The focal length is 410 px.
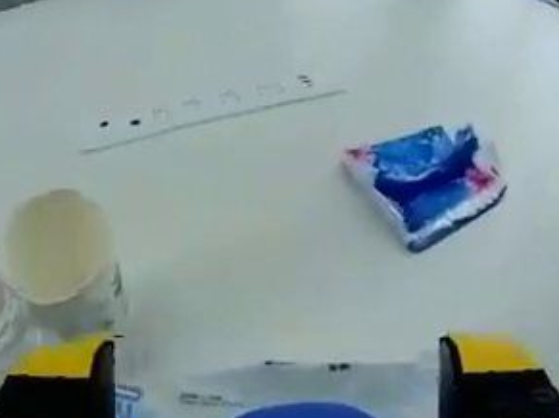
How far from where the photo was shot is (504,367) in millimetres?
86

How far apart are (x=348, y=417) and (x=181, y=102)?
13.43 inches

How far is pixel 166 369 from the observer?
22.1 centimetres

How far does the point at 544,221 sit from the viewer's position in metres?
0.32

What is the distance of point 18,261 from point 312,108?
32.0 centimetres

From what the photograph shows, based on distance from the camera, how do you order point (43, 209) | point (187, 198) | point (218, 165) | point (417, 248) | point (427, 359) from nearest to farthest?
1. point (43, 209)
2. point (427, 359)
3. point (417, 248)
4. point (187, 198)
5. point (218, 165)

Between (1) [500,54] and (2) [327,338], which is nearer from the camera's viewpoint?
(2) [327,338]

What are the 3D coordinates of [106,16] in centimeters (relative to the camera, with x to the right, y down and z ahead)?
(-30.0, -32.5, 59.6)

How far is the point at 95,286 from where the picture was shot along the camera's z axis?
17.7cm

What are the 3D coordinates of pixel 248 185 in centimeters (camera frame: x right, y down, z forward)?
(-2.5, -2.0, 33.2)

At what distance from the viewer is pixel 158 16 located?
587mm

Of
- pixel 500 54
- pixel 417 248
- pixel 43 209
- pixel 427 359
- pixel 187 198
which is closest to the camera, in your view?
pixel 43 209

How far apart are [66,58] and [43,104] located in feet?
0.40

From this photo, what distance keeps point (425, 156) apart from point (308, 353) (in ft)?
0.69

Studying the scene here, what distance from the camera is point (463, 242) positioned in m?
0.30

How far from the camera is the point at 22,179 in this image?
31.8cm

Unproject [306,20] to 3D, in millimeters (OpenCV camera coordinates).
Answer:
(43, -297, 590)

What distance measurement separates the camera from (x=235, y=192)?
32.4 centimetres

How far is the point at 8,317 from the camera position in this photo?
0.18 m

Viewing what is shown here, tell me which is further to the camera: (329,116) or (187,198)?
(329,116)

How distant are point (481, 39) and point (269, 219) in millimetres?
555

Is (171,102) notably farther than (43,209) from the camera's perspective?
Yes

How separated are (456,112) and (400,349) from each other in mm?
303
